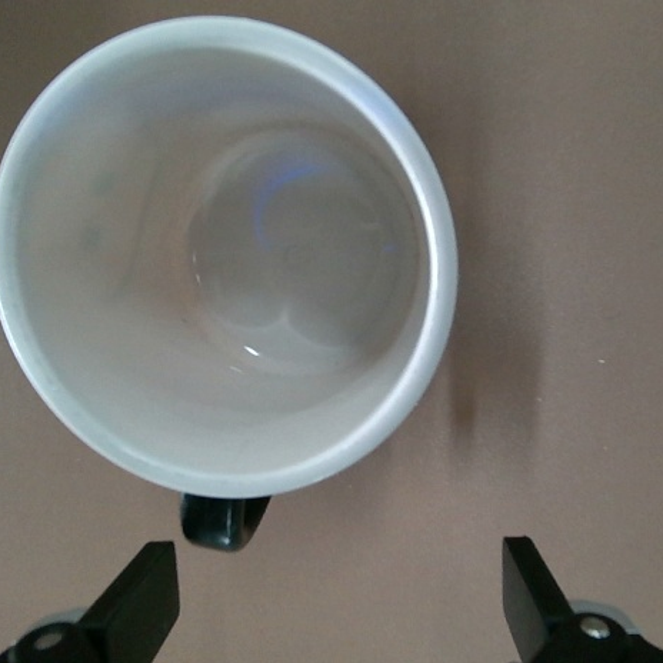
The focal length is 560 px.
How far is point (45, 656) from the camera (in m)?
0.098
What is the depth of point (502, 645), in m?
0.217
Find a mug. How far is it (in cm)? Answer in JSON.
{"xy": [223, 250], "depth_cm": 19.1}
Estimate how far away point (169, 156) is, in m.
0.158
